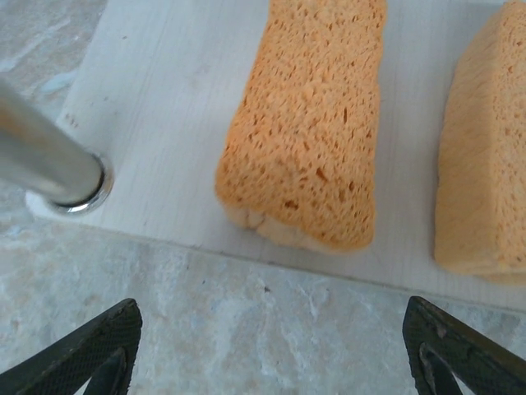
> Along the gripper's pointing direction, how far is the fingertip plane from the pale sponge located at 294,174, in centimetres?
3.1
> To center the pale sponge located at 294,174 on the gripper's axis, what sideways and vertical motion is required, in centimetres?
right by 0.7, up by 3.2
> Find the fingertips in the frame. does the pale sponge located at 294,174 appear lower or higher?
higher
